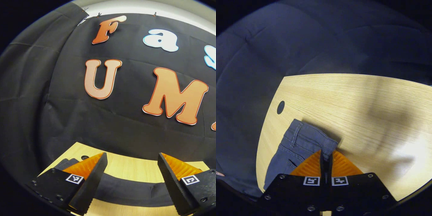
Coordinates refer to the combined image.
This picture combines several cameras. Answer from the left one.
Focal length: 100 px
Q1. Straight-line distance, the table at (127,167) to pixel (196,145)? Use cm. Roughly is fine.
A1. 55 centimetres

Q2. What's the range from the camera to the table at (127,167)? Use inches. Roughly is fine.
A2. 22 inches

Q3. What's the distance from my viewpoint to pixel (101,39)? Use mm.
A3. 609 millimetres

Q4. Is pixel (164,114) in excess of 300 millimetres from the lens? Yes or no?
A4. yes

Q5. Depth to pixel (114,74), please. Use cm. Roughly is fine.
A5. 60 centimetres

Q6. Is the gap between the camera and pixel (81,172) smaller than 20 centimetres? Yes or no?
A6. yes

